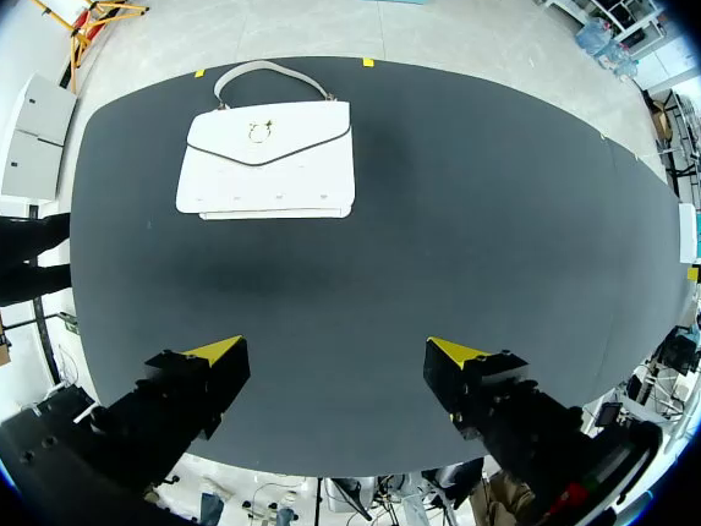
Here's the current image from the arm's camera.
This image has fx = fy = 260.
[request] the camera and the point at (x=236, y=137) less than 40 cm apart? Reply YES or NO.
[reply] YES
